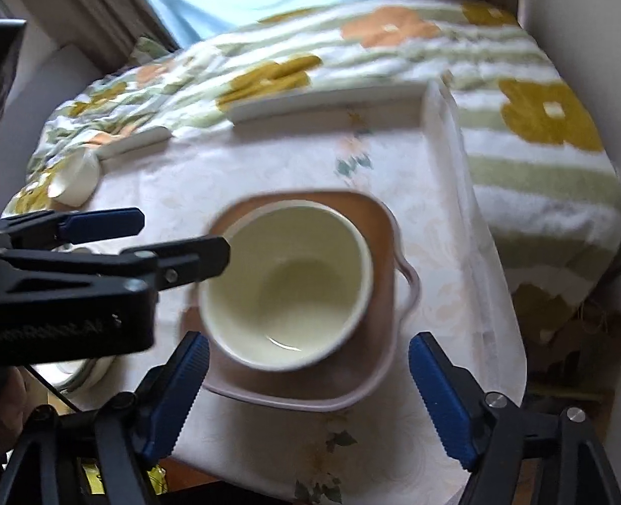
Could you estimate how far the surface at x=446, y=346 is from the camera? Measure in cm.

~20.1 cm

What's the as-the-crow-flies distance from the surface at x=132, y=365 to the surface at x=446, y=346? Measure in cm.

~28.8 cm

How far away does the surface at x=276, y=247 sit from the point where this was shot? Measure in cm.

~21.3 cm

